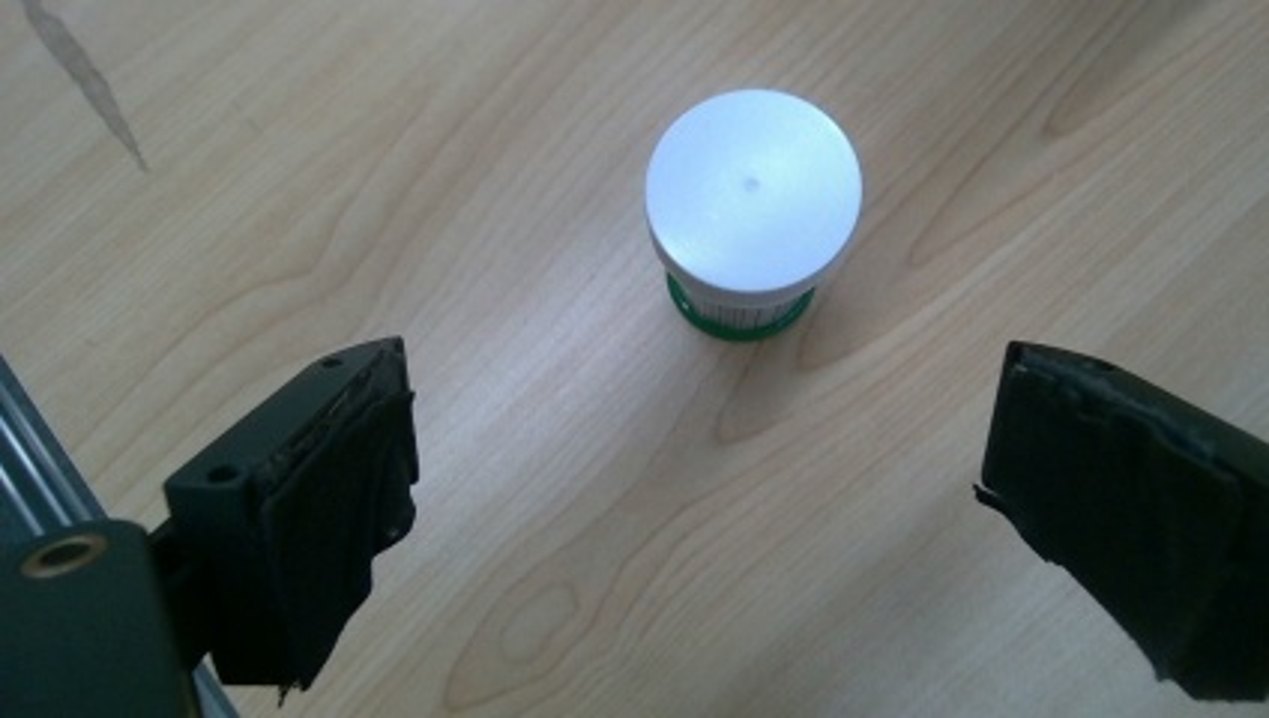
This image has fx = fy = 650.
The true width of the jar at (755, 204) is 0.04m.
